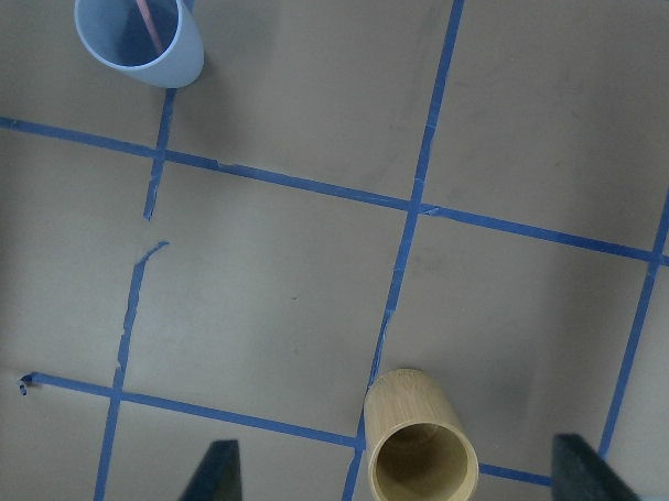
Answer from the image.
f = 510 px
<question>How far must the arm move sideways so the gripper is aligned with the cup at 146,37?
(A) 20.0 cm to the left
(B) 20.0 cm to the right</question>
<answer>(A)</answer>
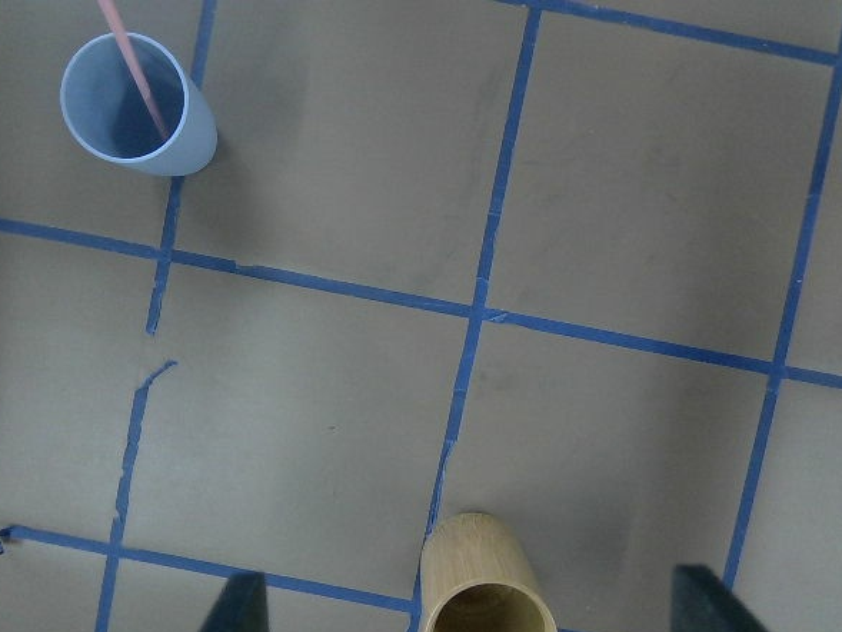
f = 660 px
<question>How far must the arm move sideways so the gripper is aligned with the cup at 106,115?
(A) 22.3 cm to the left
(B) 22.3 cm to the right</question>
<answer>(A)</answer>
